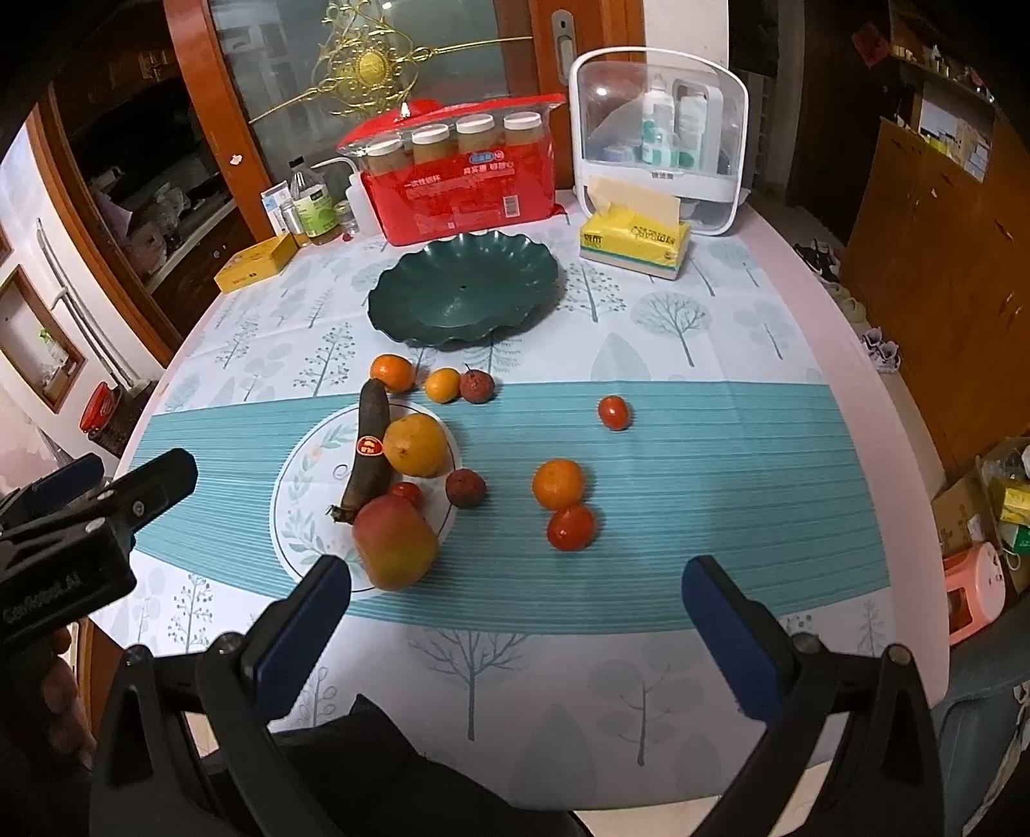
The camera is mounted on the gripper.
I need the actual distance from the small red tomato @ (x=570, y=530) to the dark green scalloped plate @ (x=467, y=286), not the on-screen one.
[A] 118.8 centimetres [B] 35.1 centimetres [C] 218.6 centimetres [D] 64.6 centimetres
B
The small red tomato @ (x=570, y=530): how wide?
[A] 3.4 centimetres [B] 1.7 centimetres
A
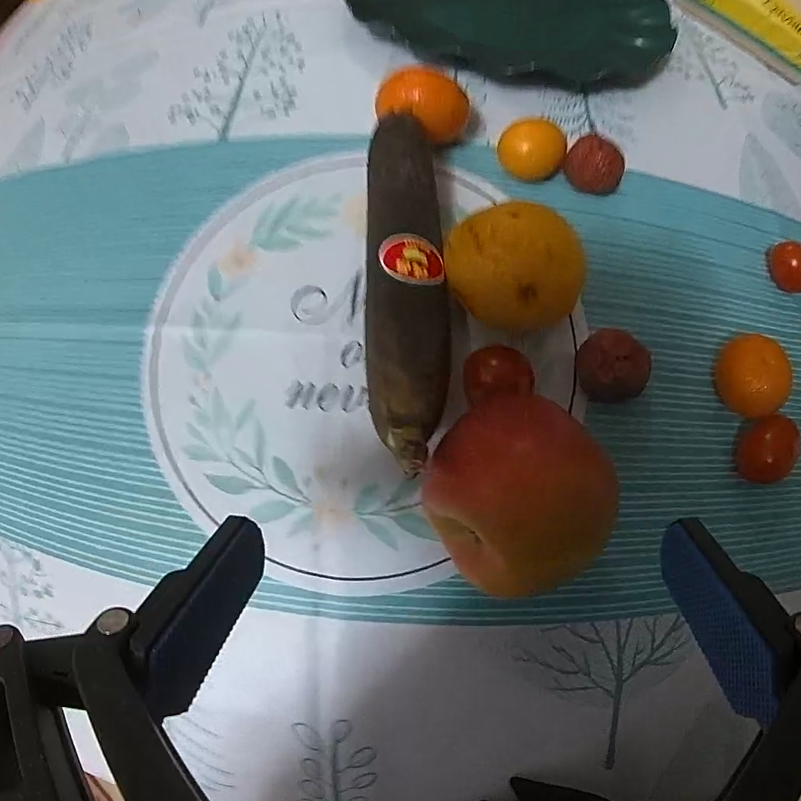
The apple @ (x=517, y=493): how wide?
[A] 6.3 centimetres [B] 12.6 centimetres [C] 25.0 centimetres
A
